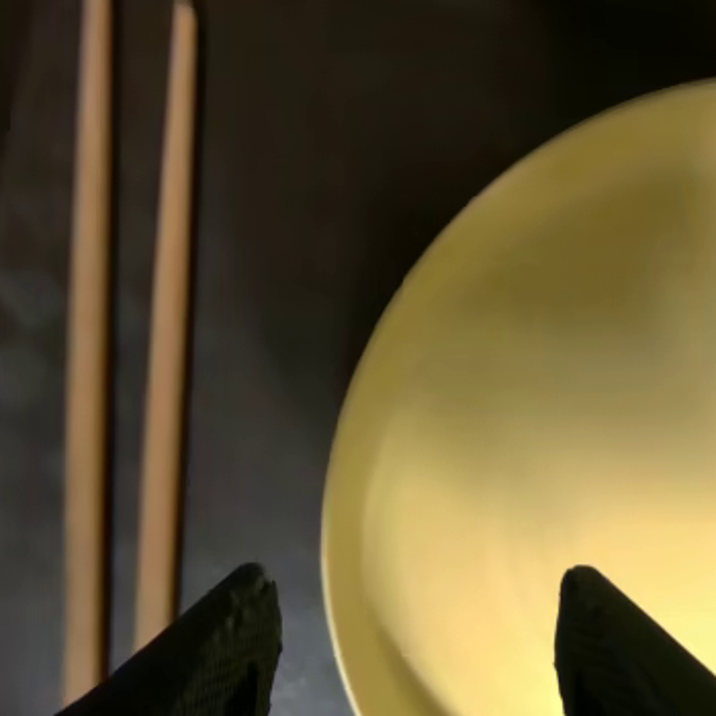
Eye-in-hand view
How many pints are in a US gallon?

8 pints

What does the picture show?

It shows a yellowish dish and two thin brown sticks on a dark surface, with black gripper fingers at the bottom.

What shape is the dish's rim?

The visible part of the rim is smoothly curved.

In the direction the gripper is pointing, how far off is the plate @ (710, 410)? Use a full sentence.

Along the gripper's pointing direction, the plate @ (710, 410) lies ahead of the fingertips by 6.4cm.

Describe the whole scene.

A yellowish, rounded dish lies on a dark surface, partly out of frame on the right. Two thin light-brown sticks lie side by side to its left. Two black gripper fingers reach in from the bottom edge.

Say the move that gets the fingers lined up with the chopsticks @ (168, 328). Use a full sentence.

Getting the TCP in line with the chopsticks @ (168, 328) takes 5.1cm left and 1.7cm up.

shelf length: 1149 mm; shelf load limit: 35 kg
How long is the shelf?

1149 mm

Please say whether the plate @ (710, 410) lies to the right of the robot's hand.

yes

